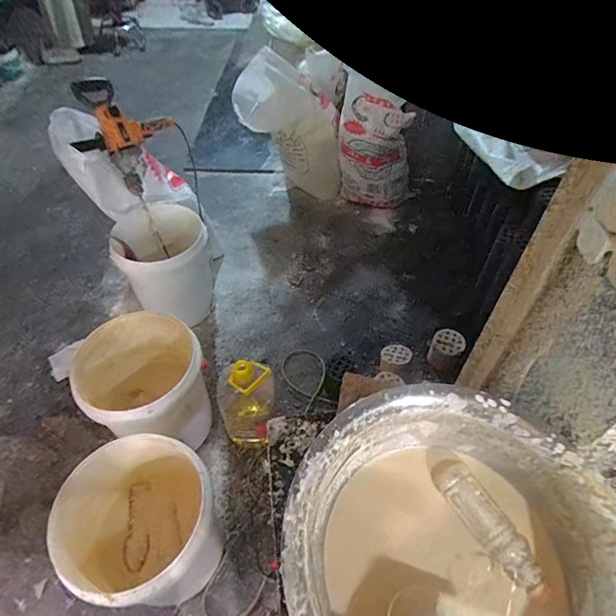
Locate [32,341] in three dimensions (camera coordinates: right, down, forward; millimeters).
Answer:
(-920, 111, 1444)

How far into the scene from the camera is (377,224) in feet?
6.12

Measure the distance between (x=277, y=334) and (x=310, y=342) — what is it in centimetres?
12.3

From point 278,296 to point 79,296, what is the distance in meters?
0.73

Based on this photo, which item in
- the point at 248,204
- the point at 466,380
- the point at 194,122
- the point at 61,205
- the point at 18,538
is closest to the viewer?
the point at 466,380

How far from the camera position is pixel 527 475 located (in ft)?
2.09

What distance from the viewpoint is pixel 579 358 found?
1.940ft

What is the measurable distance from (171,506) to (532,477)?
2.522 ft

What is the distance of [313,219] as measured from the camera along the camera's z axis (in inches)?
75.33

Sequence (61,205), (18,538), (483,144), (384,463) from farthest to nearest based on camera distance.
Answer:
(61,205) > (483,144) > (18,538) > (384,463)

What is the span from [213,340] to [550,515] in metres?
1.10

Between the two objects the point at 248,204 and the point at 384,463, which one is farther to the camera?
the point at 248,204

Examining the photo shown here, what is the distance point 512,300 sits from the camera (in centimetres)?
74.6

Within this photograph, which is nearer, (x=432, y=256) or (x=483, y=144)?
(x=483, y=144)

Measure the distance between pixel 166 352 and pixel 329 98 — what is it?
48.08 inches

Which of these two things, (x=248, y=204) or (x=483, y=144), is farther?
(x=248, y=204)

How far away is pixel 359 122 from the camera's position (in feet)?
5.42

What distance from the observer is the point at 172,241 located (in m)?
1.51

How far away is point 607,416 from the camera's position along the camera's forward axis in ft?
1.74

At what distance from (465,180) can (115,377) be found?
4.807 feet

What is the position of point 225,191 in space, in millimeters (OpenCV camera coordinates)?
(-377, -531, 1972)

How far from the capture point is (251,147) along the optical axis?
217.2cm

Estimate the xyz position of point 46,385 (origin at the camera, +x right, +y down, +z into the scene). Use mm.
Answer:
(-800, 238, 1325)
